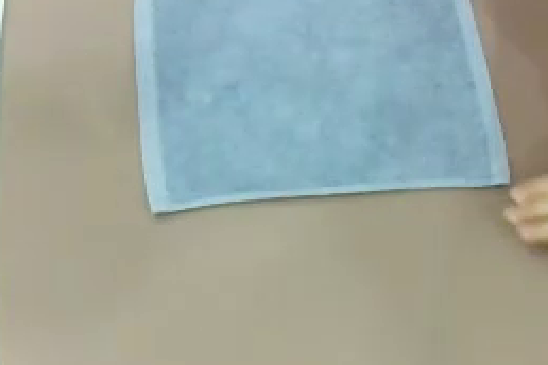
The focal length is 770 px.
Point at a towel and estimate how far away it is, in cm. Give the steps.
Position in the image: (313, 56)
Edge pixels: (135, 66), (478, 38)
Size in pixels = √((478 - 135)² + (66 - 38)²) = 344 px
True size ≈ 35.4 cm
Depth = focal length · true size / size in pixels = 770 · 35.4 / 344 = 79.2 cm
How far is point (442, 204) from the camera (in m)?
0.721
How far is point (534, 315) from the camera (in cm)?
69.9
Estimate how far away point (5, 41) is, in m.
0.721
